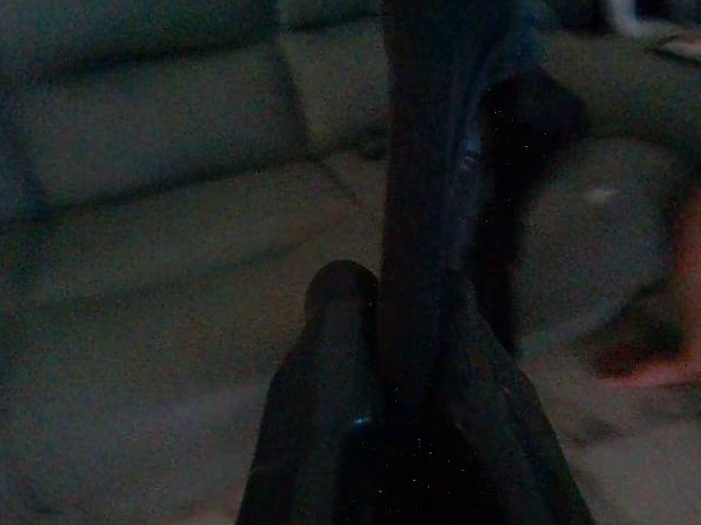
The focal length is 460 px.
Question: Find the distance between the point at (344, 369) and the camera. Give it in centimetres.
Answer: Its depth is about 6.1 cm.

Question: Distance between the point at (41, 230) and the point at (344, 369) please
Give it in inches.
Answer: Best guess: 35.8 in.

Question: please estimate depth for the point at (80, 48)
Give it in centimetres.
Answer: Somewhere near 79.6 cm.

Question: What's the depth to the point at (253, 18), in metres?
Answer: The point at (253, 18) sits about 0.854 m away.

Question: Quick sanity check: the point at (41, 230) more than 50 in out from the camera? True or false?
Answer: False

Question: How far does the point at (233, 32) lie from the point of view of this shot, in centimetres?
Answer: The camera is 85.4 cm from the point at (233, 32).

